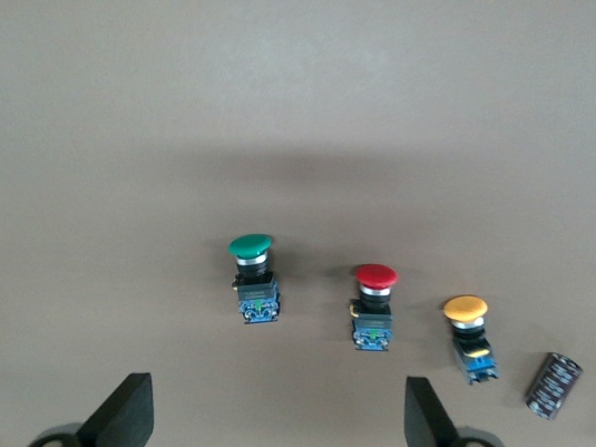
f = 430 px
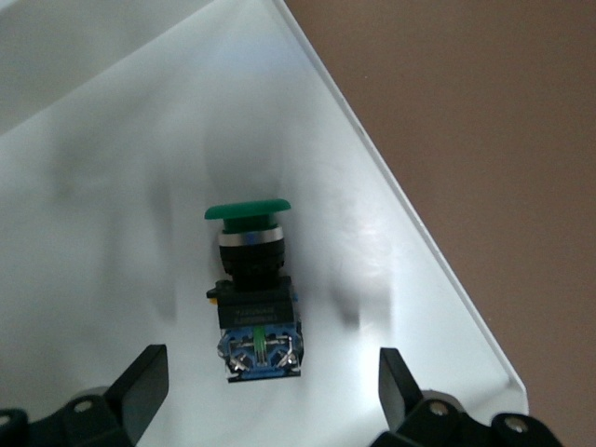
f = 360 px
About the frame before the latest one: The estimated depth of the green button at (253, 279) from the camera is 40 centimetres.
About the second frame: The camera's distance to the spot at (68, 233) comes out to 19 centimetres.
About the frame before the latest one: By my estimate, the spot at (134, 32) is 36 centimetres from the camera.
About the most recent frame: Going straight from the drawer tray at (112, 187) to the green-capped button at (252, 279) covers 10 centimetres.
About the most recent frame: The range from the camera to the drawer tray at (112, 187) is 19 centimetres.
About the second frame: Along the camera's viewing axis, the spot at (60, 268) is 19 centimetres out.
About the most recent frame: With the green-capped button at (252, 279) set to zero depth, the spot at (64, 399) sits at 3 centimetres.
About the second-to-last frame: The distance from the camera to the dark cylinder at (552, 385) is 42 centimetres.
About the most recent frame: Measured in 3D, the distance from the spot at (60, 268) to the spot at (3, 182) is 5 centimetres.
